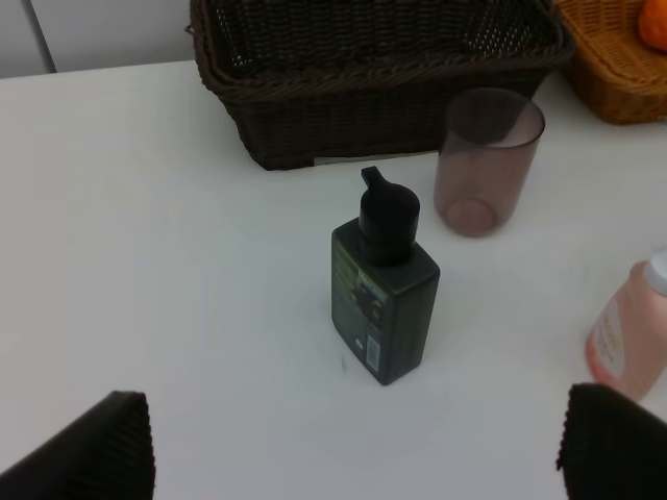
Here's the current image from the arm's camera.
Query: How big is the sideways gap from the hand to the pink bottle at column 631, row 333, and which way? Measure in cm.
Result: 16.6cm right
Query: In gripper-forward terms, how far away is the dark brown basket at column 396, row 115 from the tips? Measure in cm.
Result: 40.9cm
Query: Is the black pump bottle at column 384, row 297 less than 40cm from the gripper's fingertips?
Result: Yes
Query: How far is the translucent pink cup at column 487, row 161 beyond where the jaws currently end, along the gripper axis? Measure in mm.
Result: 317mm
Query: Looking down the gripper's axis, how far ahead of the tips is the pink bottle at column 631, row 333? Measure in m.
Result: 0.218m
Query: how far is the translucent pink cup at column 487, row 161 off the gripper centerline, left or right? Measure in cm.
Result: 9.8cm right
